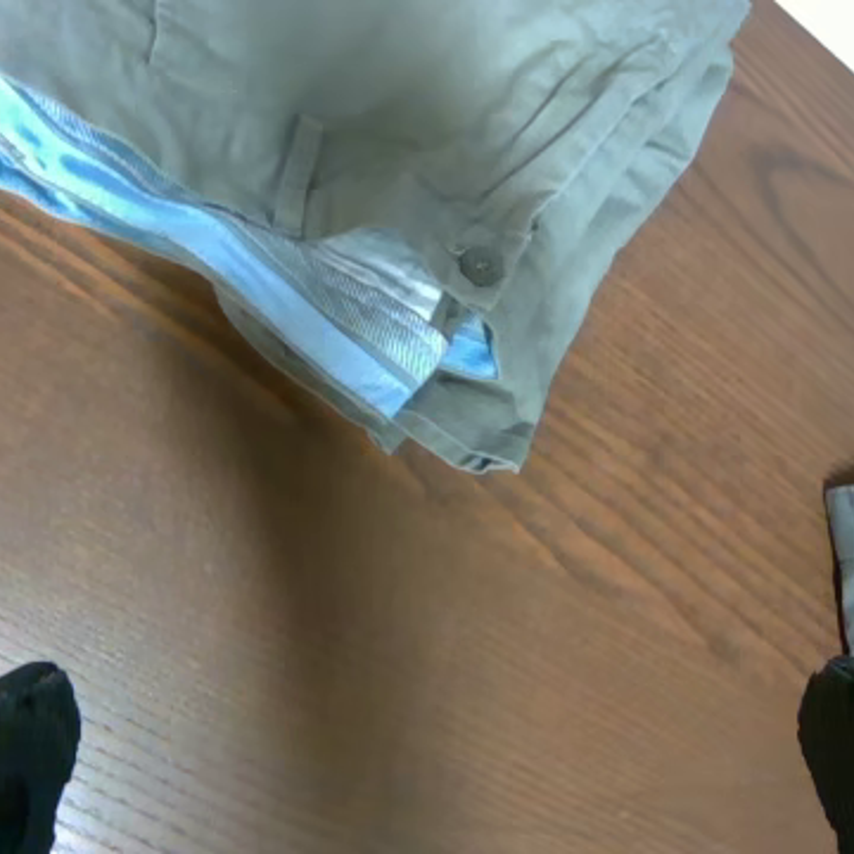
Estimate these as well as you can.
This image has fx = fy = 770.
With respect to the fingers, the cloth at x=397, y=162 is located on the left.
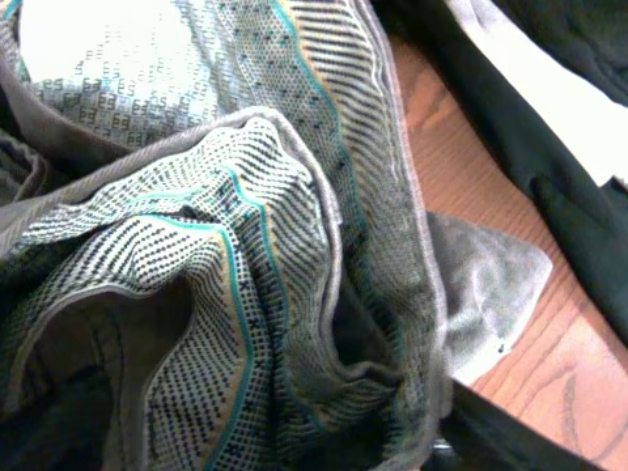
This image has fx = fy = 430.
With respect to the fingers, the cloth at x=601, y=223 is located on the right.
